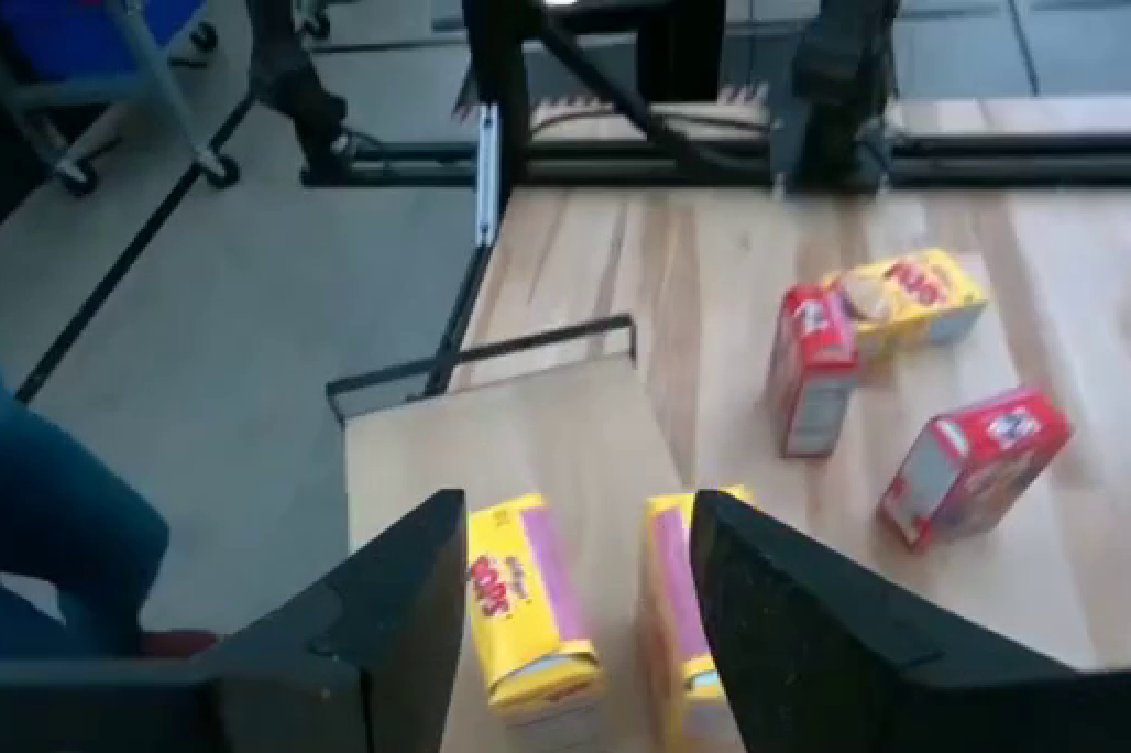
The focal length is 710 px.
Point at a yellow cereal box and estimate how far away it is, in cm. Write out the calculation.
Position in the image: (533, 641)
Endpoints: (479, 651), (579, 619)
Span in the image = √((579 - 479)² + (651 - 619)²) = 105 px
Real span ≈ 3.6 cm
Depth = focal length · real span / span in the image = 710 · 3.6 / 105 = 24.3 cm
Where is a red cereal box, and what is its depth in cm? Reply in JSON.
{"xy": [986, 443], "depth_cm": 42.8}
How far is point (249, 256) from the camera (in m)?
2.31
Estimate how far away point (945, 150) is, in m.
0.78
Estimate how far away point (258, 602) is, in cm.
151.7
